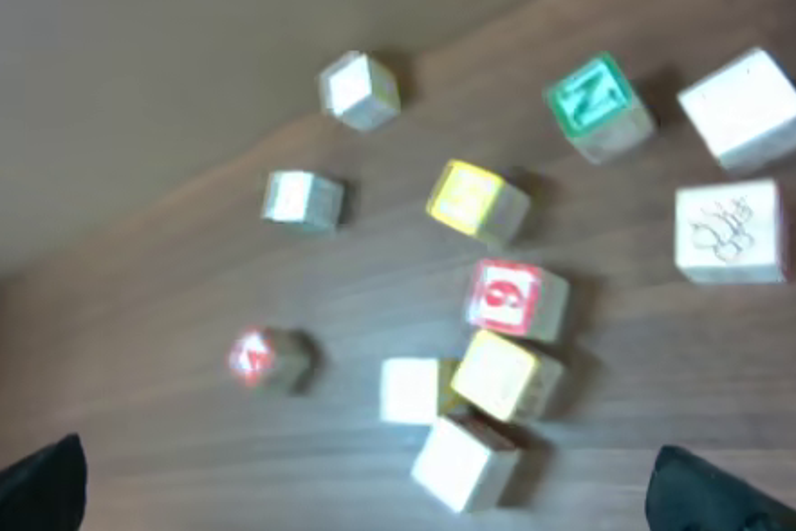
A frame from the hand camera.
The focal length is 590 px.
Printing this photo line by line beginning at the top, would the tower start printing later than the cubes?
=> yes
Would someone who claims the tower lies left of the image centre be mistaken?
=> yes
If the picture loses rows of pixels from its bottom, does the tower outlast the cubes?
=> no
